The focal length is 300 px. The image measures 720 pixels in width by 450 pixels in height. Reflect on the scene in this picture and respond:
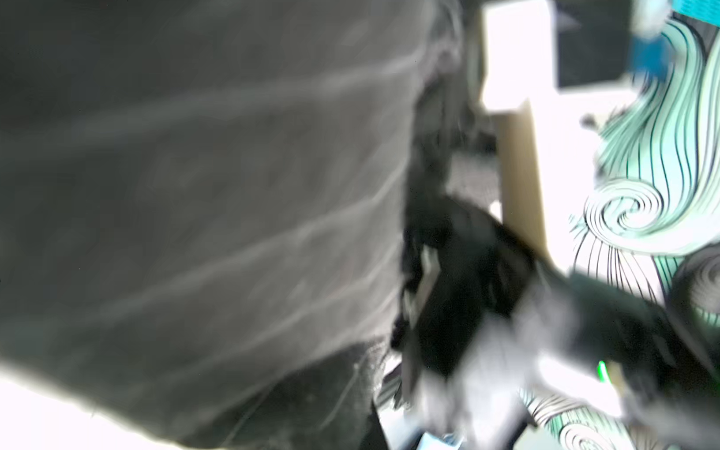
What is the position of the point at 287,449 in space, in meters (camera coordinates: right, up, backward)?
(-0.022, -0.062, -0.088)

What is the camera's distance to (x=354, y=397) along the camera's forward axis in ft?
0.289

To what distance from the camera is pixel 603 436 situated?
25.92 inches

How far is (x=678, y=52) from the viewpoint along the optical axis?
509 mm

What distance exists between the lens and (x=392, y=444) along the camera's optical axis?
552mm

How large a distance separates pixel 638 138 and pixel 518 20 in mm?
632

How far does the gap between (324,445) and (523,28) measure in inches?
5.31

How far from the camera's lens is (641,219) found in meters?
0.580

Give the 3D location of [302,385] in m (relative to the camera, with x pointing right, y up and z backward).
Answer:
(-0.017, -0.044, -0.087)

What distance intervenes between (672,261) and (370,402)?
2.362ft

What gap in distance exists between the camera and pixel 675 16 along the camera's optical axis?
0.440 metres

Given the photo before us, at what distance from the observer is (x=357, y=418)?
0.243ft

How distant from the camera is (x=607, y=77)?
0.106 m

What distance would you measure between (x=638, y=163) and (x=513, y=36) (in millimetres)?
636

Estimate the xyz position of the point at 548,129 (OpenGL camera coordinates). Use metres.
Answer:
(0.066, 0.032, -0.111)

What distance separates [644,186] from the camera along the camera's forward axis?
1.867 feet

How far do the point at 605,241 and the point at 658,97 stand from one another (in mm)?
243

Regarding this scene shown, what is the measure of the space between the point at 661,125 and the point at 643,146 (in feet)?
0.120
